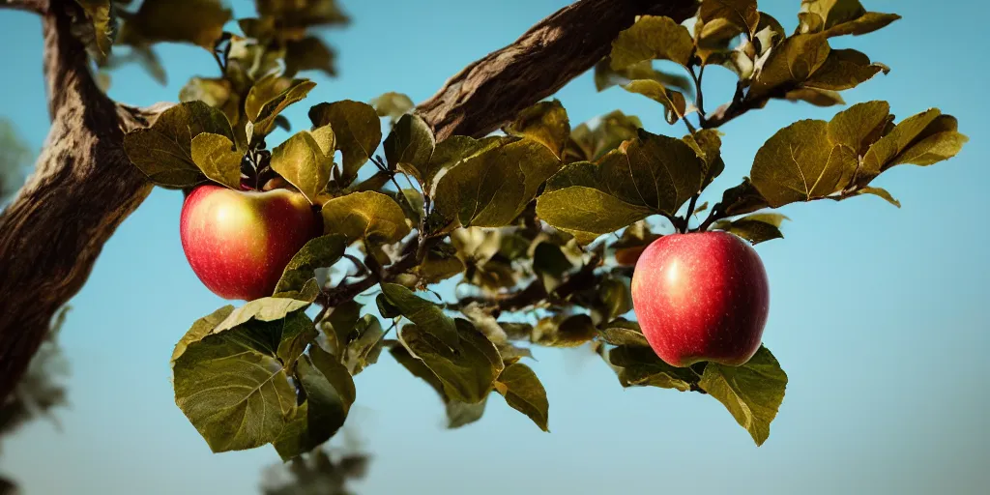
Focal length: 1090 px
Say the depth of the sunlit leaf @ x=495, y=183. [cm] 59.1
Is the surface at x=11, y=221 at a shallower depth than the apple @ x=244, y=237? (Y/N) N
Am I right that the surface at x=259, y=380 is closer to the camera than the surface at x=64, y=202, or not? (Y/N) Y
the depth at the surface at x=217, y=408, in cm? 58.9
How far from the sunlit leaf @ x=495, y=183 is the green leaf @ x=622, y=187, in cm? 6.9
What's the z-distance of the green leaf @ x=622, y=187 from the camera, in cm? 59.1
